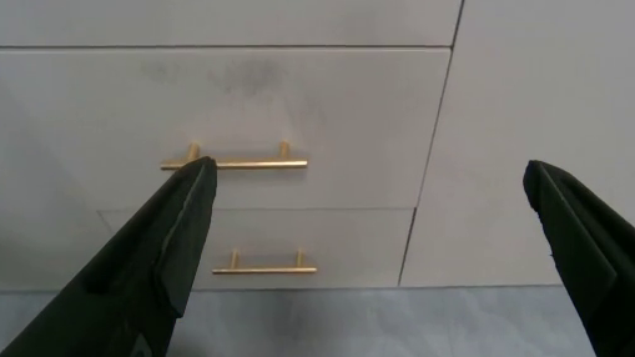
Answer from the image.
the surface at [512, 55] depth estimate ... 15.1 inches
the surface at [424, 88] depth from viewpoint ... 16.2 inches
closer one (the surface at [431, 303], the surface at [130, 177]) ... The surface at [130, 177]
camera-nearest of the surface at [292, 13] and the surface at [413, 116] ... The surface at [292, 13]
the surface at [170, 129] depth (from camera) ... 17.8 inches
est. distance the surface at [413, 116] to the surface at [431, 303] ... 19.4 inches
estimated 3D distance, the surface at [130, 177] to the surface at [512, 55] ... 18.0 inches
